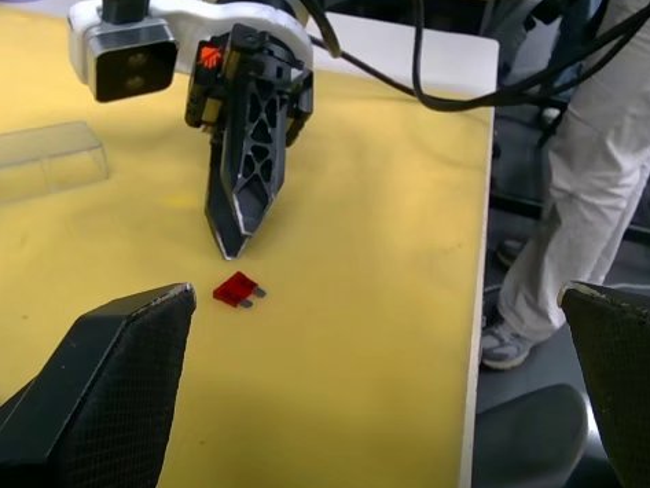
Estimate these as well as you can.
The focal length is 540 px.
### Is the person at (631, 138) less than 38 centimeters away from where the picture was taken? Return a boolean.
False

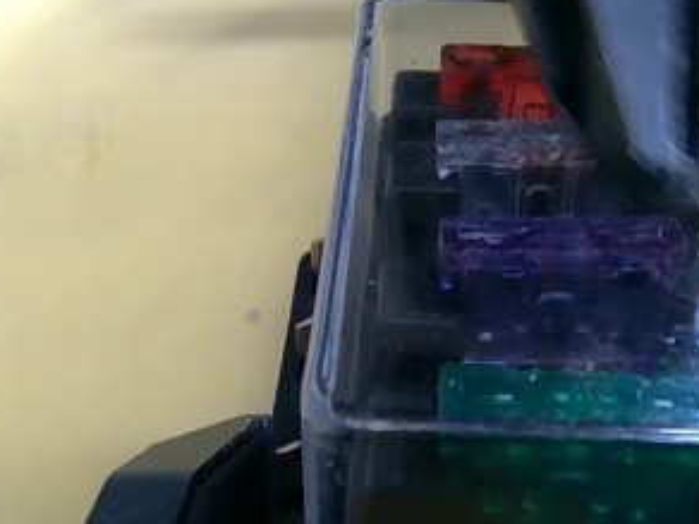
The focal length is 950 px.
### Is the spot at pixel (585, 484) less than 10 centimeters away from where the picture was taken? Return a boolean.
True

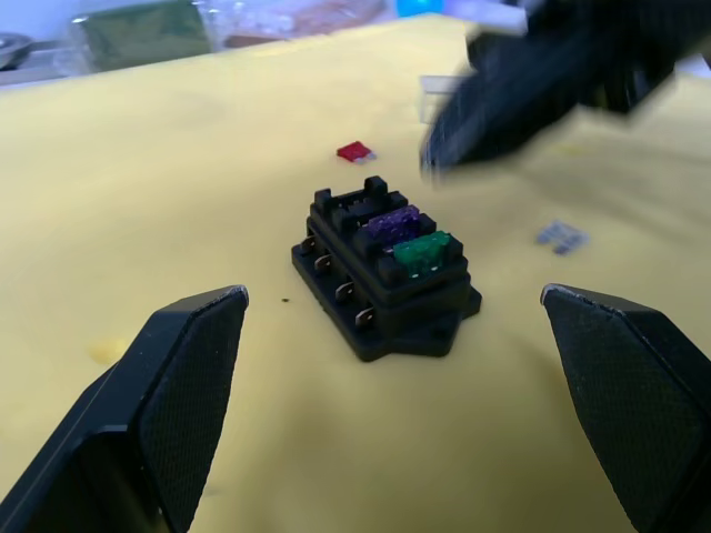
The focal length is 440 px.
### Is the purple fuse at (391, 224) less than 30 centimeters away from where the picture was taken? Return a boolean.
True

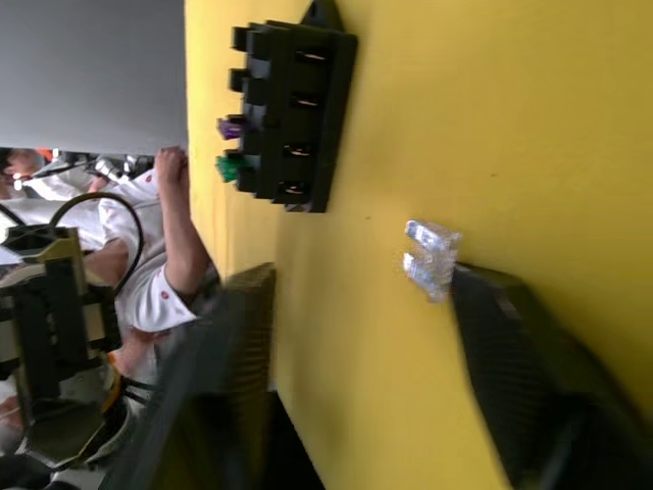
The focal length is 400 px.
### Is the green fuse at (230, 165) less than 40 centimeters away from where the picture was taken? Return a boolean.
True

